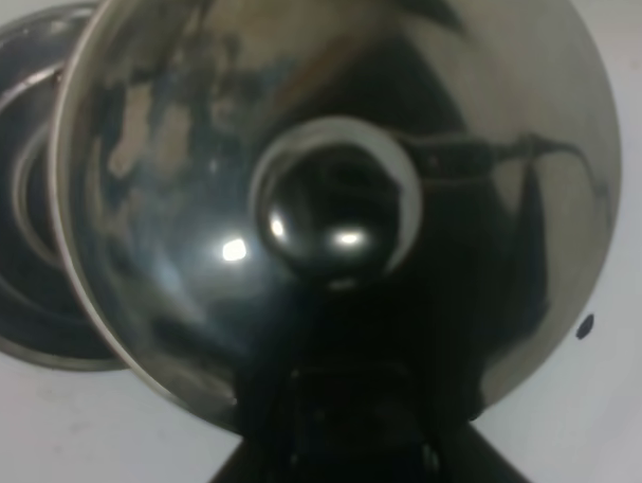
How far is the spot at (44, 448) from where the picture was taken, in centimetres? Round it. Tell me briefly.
The spot at (44, 448) lies at roughly 18 cm from the camera.

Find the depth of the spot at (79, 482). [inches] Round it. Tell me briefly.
The spot at (79, 482) sits 8 in from the camera.

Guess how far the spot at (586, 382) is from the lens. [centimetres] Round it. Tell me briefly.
The camera is separated from the spot at (586, 382) by 30 cm.

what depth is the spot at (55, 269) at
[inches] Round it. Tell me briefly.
The distance between the lens and the spot at (55, 269) is 7 in.

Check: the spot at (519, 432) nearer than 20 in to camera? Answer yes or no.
yes

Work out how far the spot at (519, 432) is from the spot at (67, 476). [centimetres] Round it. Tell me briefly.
The distance of the spot at (519, 432) from the spot at (67, 476) is about 19 cm.

